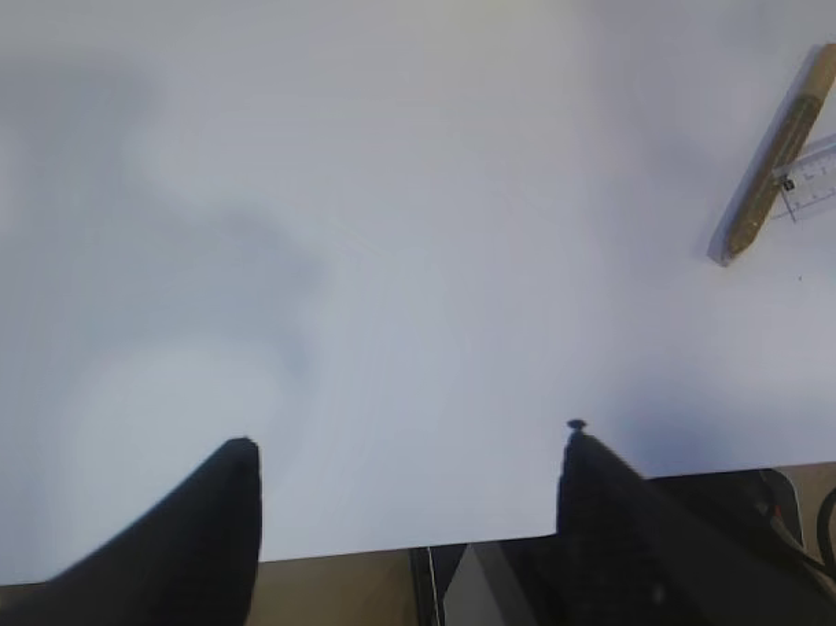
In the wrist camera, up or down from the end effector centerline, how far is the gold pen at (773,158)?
The gripper's vertical error to the gold pen at (773,158), expressed in its own frame, is 1.8 cm up.
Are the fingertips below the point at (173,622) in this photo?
No.
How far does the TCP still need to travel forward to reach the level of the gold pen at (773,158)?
Looking down the gripper's axis, the fingertips are behind the gold pen at (773,158) by 25.9 cm.
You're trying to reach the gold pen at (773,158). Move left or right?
Horizontally, the gold pen at (773,158) is offset from the gripper to the right.
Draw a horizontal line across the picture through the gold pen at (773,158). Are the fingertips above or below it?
In the picture, the fingertips are below the gold pen at (773,158).
